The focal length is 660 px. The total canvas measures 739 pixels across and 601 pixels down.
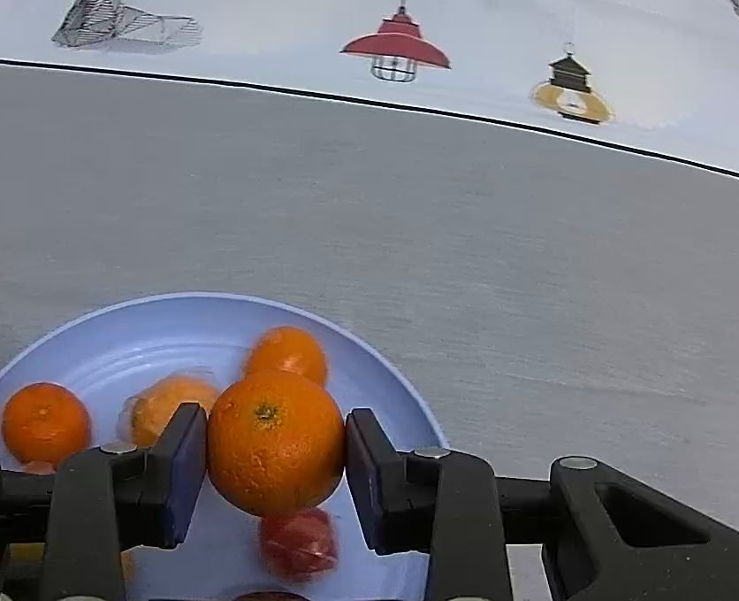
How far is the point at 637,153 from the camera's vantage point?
44.4 centimetres

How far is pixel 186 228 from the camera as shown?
348 millimetres

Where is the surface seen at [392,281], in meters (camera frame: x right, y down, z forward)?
(0.012, -0.010, 0.339)

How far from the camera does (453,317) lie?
12.85 inches

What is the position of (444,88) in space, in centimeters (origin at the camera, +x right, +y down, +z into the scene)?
(5.7, -15.3, 46.3)

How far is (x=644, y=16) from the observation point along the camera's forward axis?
0.478 meters

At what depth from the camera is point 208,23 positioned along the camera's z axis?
48.1cm

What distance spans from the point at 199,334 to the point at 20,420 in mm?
90

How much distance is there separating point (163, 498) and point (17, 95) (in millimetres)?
428

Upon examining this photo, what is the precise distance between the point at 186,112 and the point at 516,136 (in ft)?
0.734

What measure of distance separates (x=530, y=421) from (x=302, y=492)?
0.577ft

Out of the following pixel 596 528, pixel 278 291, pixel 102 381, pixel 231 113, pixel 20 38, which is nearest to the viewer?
pixel 596 528

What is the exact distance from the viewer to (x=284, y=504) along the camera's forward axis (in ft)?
0.452

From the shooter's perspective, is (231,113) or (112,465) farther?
(231,113)

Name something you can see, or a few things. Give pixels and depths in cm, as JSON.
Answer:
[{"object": "large orange", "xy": [277, 439], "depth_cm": 13.8}, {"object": "grey tablecloth", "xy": [638, 339], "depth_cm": 33.0}]

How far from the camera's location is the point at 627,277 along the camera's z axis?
14.10 inches

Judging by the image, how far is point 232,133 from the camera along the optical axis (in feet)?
1.341

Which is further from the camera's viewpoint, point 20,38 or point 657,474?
point 20,38
